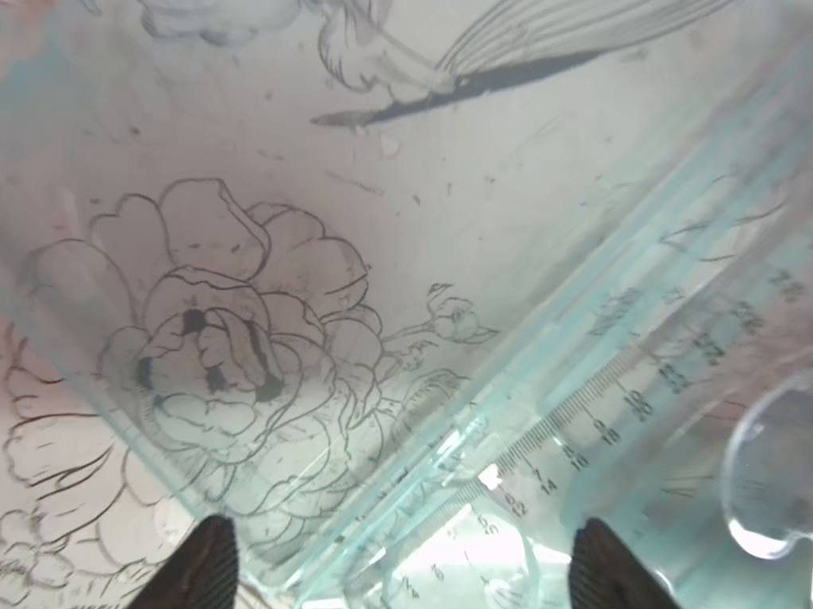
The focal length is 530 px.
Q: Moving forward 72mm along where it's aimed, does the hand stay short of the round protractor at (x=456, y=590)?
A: No.
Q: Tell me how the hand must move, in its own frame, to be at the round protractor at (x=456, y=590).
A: Right by 15mm, down by 75mm, forward by 40mm.
